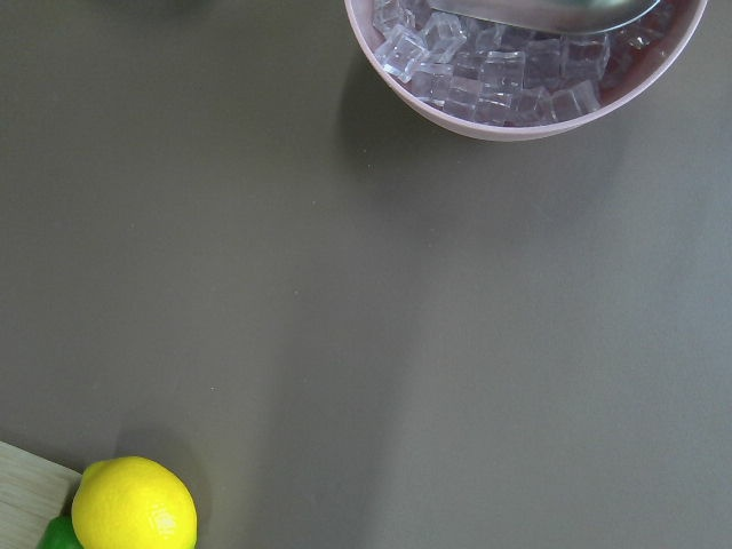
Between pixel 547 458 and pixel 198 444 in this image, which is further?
pixel 198 444

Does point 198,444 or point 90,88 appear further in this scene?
point 90,88

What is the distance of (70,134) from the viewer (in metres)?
0.423

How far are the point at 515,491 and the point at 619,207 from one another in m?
0.207

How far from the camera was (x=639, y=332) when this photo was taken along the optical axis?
356mm

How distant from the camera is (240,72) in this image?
408mm

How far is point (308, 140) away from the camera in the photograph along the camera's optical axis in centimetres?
39.6

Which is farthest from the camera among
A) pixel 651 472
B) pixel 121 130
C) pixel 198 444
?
pixel 121 130

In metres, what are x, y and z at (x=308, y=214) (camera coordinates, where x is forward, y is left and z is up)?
(0.392, 0.044, 0.043)

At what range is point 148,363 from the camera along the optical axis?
40.0 centimetres

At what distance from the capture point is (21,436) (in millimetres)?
409

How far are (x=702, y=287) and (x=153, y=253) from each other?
393 millimetres

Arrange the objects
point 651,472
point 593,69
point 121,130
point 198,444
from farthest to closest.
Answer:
point 121,130 > point 198,444 > point 651,472 > point 593,69

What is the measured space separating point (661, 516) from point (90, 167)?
484 mm

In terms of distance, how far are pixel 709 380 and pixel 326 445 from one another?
0.263 meters

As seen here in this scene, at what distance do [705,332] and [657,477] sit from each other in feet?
0.333

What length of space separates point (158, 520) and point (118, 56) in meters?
0.349

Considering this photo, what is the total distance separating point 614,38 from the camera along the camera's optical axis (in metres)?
0.312

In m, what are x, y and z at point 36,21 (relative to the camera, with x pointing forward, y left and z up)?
(0.435, 0.274, 0.208)

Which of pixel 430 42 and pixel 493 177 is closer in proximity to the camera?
pixel 430 42

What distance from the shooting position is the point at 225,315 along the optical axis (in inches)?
15.54

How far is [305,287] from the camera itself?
0.388 m

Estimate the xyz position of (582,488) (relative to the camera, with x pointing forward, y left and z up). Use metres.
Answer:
(0.354, -0.144, -0.145)
